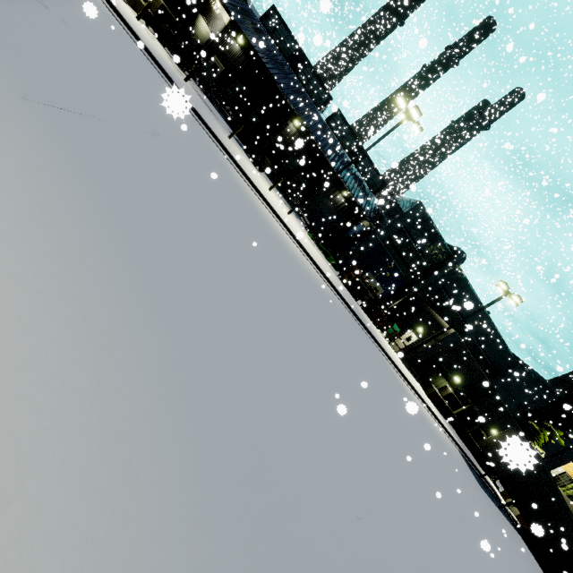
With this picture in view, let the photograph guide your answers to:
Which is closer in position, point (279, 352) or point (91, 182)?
point (91, 182)

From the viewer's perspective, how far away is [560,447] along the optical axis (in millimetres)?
42062

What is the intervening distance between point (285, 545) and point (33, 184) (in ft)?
14.0

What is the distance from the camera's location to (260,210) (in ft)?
43.0

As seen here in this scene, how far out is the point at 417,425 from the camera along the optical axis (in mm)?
13195

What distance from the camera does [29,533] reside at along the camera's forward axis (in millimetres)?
1447

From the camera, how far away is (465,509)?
1058 cm

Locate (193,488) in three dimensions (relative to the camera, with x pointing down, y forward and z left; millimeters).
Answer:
(1631, 2314, 749)

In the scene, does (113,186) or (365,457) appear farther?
(365,457)

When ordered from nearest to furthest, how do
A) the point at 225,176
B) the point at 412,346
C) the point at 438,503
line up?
the point at 438,503 < the point at 225,176 < the point at 412,346

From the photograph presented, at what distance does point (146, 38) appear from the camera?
571 inches

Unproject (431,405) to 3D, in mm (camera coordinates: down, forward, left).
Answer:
(9718, 23469, -11918)

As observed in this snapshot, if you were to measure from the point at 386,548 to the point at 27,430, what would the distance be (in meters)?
4.96

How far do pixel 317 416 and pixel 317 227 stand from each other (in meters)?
32.7

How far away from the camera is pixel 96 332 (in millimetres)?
2430

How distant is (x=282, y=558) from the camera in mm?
2611

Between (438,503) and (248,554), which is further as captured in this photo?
(438,503)

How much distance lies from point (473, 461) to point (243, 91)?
40518mm

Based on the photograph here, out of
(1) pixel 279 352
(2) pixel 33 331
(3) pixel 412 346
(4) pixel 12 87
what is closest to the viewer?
(2) pixel 33 331

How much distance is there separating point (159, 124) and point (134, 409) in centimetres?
828

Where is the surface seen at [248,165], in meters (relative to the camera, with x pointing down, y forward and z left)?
(-7.78, 18.38, 2.44)

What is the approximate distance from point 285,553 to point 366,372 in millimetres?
8847

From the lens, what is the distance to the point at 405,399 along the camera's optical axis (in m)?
5.93
